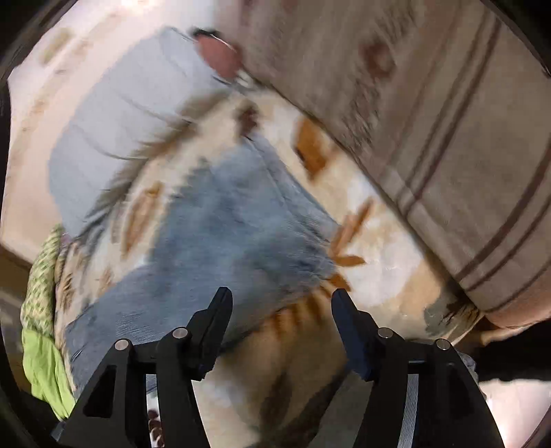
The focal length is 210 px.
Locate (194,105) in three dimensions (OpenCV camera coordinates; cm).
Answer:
(-20.2, -31.1, 41.3)

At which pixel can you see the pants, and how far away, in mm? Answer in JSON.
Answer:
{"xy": [224, 224], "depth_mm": 256}

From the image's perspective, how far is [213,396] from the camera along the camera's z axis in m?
0.171

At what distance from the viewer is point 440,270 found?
0.437 feet

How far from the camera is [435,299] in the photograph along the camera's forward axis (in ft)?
0.427

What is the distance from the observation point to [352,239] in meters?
0.179

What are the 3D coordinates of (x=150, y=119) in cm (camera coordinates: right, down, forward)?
(-31.5, -28.2, 39.3)

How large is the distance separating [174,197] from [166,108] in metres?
0.254

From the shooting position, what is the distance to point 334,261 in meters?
0.178

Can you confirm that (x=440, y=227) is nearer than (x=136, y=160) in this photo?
Yes

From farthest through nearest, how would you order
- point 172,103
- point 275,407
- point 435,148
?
point 172,103
point 275,407
point 435,148

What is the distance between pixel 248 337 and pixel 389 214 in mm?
172

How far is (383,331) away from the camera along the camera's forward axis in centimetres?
7.1

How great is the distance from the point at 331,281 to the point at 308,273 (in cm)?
2.1

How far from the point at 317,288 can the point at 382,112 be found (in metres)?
0.164

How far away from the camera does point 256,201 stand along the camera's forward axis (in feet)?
0.816

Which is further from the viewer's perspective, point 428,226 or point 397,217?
point 397,217

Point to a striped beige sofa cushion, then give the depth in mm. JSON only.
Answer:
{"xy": [448, 138], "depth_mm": 94}

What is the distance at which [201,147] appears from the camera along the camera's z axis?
0.388m
